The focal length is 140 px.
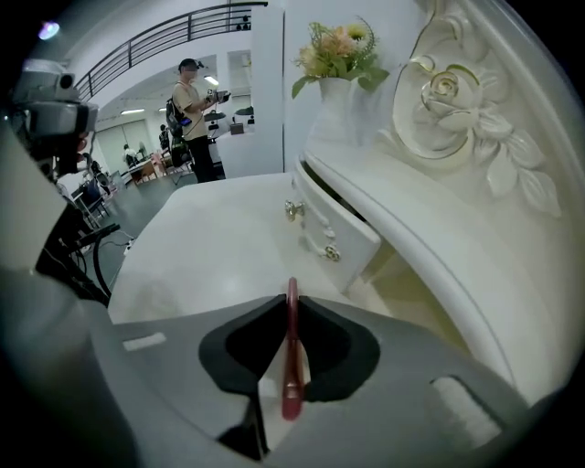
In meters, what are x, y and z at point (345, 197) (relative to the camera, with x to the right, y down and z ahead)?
(0.036, -0.022, 0.089)

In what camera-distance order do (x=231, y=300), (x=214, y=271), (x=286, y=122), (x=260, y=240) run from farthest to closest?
1. (x=286, y=122)
2. (x=260, y=240)
3. (x=214, y=271)
4. (x=231, y=300)

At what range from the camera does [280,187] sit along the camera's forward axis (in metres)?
0.270

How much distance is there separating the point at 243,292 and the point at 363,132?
313 millimetres

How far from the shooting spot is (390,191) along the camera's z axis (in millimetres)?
82

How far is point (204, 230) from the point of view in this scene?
0.590ft

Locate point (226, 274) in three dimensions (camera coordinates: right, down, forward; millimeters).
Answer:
(-69, 47, 134)

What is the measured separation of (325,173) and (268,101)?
4.162 feet

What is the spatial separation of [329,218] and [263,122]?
4.239ft

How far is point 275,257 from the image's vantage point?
152 mm

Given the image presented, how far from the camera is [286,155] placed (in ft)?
3.828

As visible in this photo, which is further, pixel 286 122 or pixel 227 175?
pixel 227 175

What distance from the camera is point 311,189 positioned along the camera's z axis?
11.6 cm

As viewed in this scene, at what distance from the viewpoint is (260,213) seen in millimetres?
209

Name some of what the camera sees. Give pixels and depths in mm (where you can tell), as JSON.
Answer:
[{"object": "small drawer", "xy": [333, 228], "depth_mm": 98}, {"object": "thin dark-red makeup stick", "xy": [290, 366]}]

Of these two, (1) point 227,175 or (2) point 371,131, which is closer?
(2) point 371,131

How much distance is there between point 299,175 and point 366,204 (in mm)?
88

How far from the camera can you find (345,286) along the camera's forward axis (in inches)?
4.24
